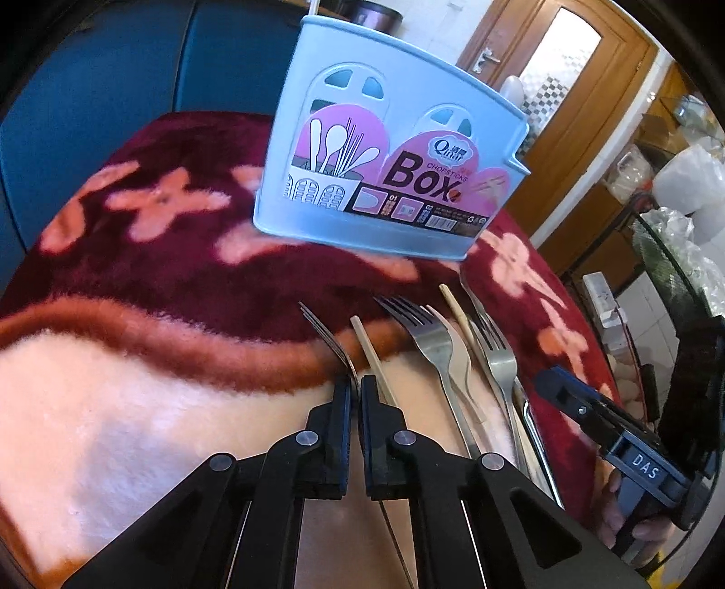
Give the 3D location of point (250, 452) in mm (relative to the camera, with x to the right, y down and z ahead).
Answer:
(-40, 53, 90)

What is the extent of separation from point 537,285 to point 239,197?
315 millimetres

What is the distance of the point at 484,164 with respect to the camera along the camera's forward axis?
15.6 centimetres

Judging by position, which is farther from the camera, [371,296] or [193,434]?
[371,296]

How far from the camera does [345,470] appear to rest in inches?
2.67

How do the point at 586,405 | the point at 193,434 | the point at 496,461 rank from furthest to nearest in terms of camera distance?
the point at 586,405, the point at 193,434, the point at 496,461

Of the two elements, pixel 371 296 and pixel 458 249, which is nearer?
pixel 371 296

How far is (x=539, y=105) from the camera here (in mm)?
895

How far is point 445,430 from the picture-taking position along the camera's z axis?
12.4cm

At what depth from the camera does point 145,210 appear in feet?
0.478

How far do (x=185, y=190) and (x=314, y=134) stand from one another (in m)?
0.119

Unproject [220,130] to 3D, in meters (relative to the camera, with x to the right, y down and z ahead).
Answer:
(-0.160, -0.211, 0.251)

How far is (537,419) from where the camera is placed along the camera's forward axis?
5.92 inches

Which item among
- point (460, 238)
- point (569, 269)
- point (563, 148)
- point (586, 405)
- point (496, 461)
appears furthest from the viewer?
point (563, 148)

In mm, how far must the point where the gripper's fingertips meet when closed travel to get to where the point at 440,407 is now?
45

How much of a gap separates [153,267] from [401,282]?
0.152 m

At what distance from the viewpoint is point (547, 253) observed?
1180 mm

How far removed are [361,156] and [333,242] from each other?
2.56 inches

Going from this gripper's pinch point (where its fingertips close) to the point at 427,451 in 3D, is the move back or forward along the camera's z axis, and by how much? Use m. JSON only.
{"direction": "back", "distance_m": 0.060}

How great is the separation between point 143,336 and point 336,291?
4.13 inches

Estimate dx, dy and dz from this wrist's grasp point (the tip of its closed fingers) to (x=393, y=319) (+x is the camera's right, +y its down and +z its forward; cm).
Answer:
(2.1, -2.9, 2.6)

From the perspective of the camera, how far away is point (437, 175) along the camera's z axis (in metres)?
0.158

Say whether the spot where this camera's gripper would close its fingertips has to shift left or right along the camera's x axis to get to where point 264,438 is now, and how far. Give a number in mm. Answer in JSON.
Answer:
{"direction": "left", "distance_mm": 35}

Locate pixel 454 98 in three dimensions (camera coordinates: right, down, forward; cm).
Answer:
(5.4, -11.7, 11.4)

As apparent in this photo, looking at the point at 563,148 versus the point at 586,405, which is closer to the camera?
the point at 586,405

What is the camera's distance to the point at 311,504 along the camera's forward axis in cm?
8.6
